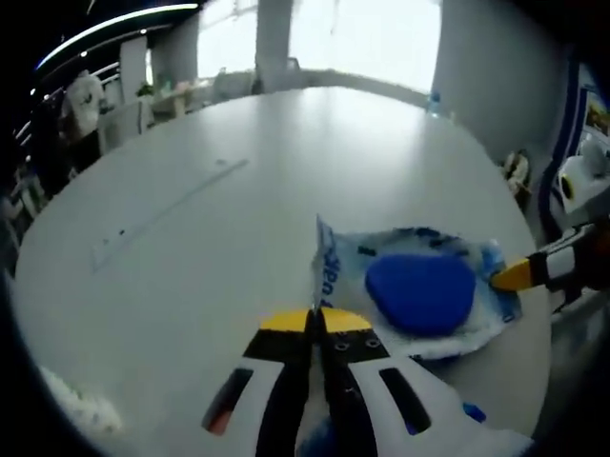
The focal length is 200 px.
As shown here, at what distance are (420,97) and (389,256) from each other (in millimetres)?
2077

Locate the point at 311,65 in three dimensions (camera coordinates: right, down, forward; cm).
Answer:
(-2.5, -186.5, 185.4)

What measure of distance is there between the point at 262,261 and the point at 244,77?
253.5 cm

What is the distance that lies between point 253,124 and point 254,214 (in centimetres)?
36.7

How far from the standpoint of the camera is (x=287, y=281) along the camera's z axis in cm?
16.3

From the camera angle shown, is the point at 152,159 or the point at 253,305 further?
the point at 152,159

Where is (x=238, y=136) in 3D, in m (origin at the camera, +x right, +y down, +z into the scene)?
(-0.166, -0.193, 0.400)

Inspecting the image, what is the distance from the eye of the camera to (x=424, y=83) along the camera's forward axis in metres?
1.39

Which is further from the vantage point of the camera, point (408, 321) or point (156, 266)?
point (156, 266)

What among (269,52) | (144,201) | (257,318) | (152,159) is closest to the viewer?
(257,318)

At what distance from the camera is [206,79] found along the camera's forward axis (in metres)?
2.25

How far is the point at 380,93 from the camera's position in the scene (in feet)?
5.49

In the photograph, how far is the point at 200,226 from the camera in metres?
0.20

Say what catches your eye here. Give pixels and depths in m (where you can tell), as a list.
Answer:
- clear ruler (162, 214)
- white table (287, 162): 0.313 m

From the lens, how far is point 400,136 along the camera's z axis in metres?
0.49

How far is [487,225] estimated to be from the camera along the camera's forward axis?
0.788ft

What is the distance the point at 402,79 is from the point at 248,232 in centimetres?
214.7

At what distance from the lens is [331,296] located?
0.418ft
